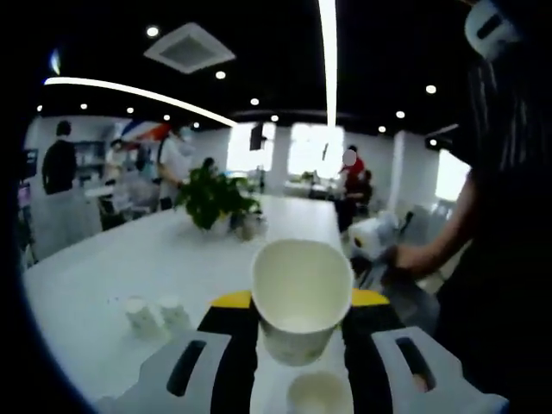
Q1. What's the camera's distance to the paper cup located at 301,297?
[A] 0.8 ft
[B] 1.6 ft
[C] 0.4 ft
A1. [C]

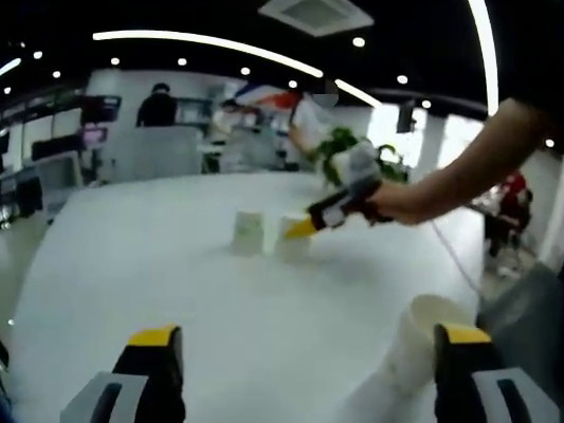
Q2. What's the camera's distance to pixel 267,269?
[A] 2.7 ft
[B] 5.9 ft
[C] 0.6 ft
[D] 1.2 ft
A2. [D]

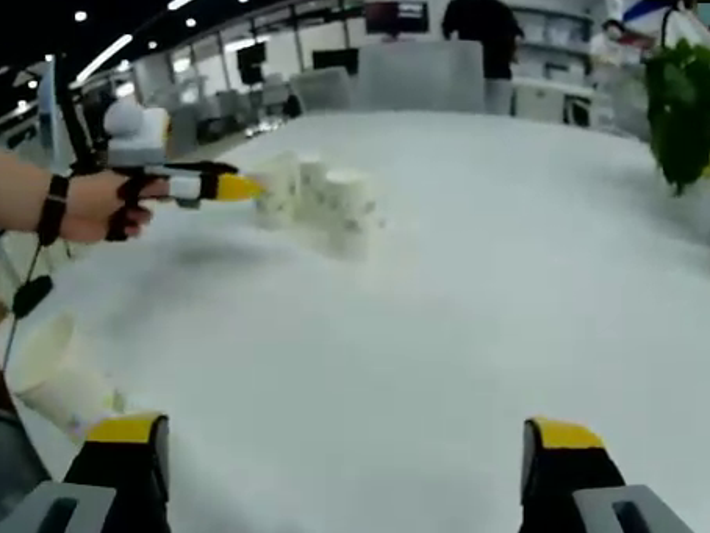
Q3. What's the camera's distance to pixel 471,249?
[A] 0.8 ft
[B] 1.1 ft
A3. [B]

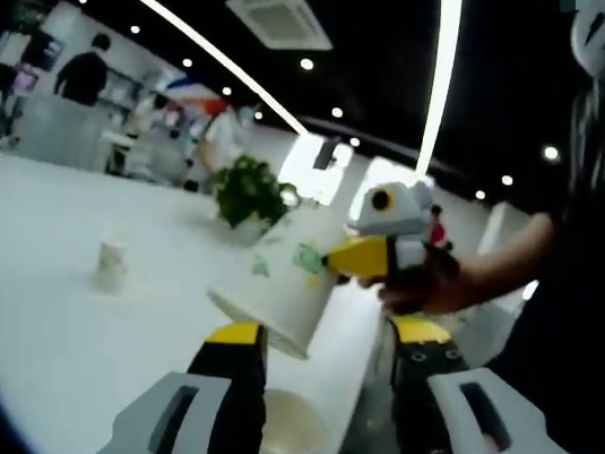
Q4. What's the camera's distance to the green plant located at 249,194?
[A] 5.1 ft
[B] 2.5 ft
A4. [B]

